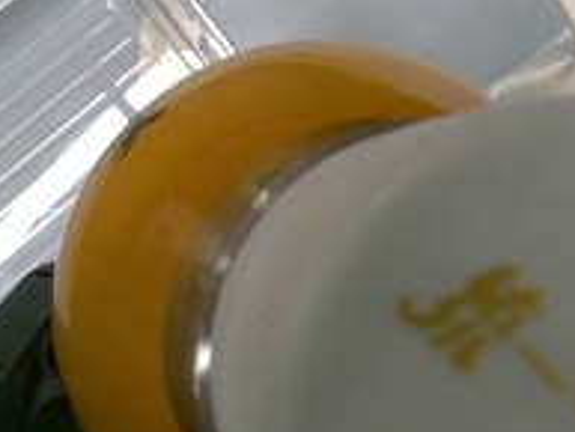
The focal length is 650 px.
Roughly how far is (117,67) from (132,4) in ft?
0.08

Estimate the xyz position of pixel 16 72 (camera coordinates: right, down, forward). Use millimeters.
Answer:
(-101, -53, 236)

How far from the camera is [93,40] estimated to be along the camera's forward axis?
0.24m

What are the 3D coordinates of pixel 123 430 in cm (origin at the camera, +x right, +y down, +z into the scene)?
(-2.1, 2.7, 8.0)

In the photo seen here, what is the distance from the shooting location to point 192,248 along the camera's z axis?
7.7 cm

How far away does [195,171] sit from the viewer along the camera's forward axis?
0.08 m

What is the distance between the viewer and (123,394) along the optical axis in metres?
0.08

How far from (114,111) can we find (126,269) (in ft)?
0.57

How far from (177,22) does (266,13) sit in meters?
0.03

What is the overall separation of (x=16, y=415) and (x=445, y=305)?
0.188 ft

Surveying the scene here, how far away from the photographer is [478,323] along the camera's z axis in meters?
0.05

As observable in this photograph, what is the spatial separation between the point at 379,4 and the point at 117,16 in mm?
100

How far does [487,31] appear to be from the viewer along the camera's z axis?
0.27 m

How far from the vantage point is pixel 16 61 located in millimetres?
236

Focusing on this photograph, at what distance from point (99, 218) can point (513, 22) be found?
0.753 feet

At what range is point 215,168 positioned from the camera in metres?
0.08

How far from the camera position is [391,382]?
0.155 feet

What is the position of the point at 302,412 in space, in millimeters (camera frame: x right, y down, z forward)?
(1, 14, 47)
